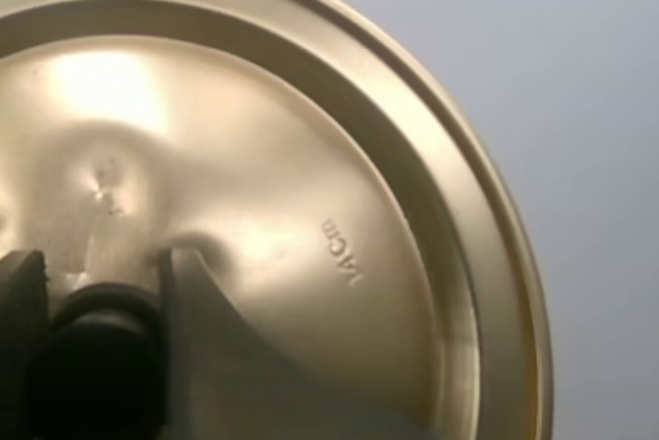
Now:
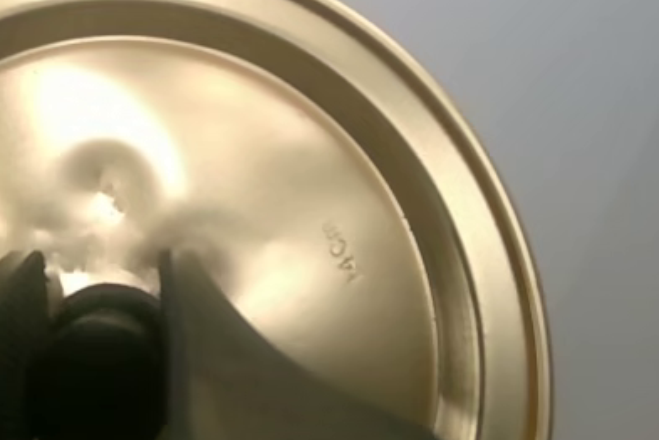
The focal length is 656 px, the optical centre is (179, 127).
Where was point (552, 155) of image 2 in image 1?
[593, 371]
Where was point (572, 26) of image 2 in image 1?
[605, 243]
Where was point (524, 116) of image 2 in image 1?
[561, 329]
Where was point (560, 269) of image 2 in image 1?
out of view
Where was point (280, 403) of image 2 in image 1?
on the gripper
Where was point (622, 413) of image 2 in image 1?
out of view
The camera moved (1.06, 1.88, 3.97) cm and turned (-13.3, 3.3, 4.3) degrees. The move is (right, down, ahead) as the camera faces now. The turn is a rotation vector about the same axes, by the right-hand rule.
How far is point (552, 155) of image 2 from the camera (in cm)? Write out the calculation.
In image 1: (593, 371)
Lens distortion: too large to triangulate
Estimated depth ~ 43.8 cm
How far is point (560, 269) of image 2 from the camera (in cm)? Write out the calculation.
In image 1: out of view, so can't triangulate
Estimated depth ~ 46.5 cm
